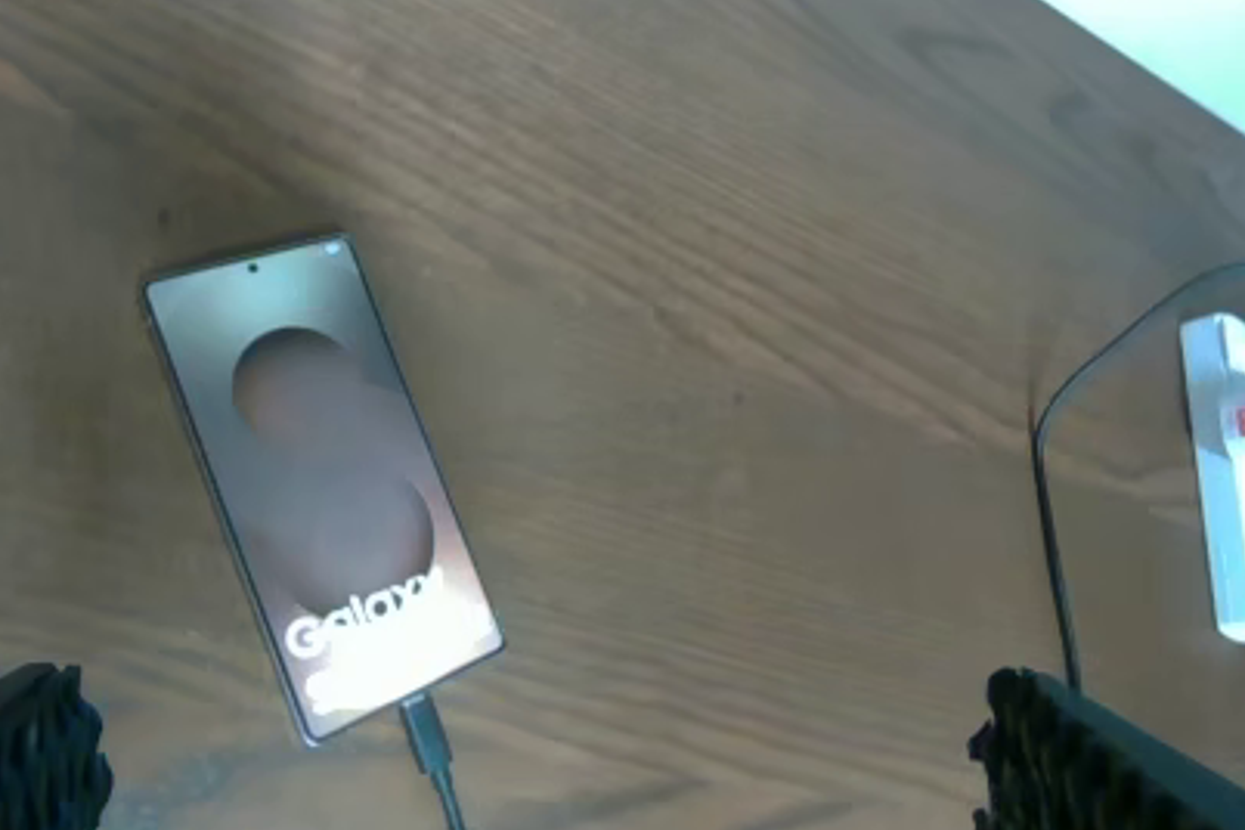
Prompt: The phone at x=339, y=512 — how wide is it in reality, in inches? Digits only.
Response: 2.9

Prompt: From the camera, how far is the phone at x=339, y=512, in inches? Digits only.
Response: 13.4

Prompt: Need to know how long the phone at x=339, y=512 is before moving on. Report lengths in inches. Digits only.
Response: 6.2

